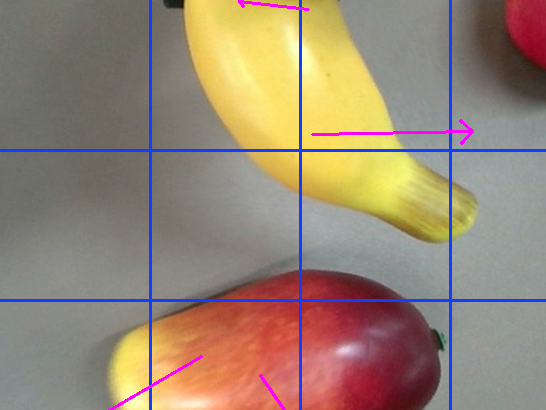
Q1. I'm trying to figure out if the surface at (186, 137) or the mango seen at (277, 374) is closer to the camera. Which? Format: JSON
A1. {"estimate": "mango seen at (277, 374)"}

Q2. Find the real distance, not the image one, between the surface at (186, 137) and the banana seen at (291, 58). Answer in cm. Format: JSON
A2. {"estimate_cm": 12.9}

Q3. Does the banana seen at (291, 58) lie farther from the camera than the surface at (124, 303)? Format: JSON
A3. {"estimate": false}

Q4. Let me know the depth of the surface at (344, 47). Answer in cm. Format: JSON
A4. {"estimate_cm": 13.3}

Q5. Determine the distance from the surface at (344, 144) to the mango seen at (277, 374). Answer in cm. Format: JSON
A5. {"estimate_cm": 9.0}

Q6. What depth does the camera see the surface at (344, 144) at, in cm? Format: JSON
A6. {"estimate_cm": 13.2}

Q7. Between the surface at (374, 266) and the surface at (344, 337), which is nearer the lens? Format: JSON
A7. {"estimate": "surface at (344, 337)"}

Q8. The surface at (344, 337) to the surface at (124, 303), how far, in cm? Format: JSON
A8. {"estimate_cm": 9.6}

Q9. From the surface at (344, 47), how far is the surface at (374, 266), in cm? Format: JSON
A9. {"estimate_cm": 14.2}

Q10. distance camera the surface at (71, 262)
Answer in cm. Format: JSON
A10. {"estimate_cm": 23.0}

